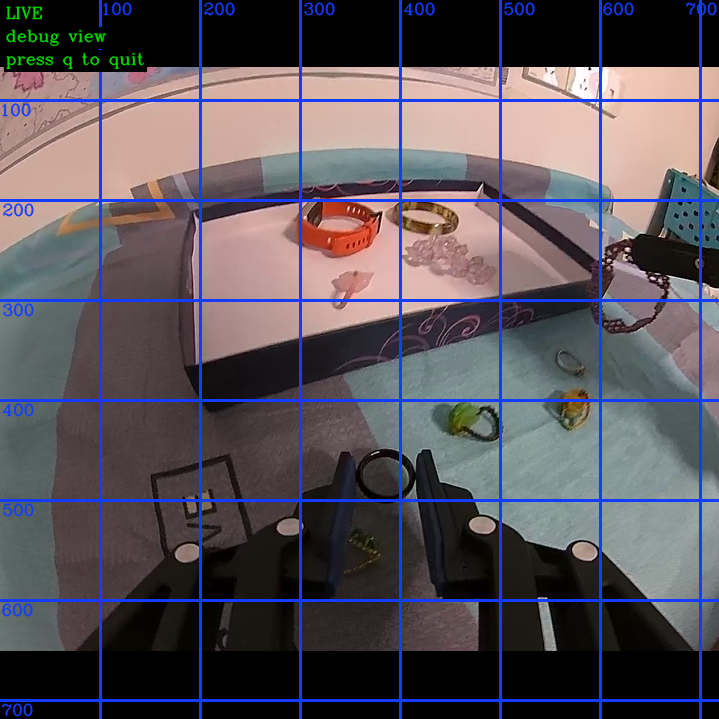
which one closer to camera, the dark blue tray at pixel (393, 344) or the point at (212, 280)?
dark blue tray at pixel (393, 344)

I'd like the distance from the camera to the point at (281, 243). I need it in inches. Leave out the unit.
9.9

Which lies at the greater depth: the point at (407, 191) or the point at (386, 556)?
point at (407, 191)

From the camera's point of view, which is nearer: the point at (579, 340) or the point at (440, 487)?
point at (440, 487)

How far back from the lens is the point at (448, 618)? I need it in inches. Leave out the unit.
3.7

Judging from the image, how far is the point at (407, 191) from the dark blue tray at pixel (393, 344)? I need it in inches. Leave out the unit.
8.3

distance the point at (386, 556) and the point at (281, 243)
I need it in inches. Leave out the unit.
8.9

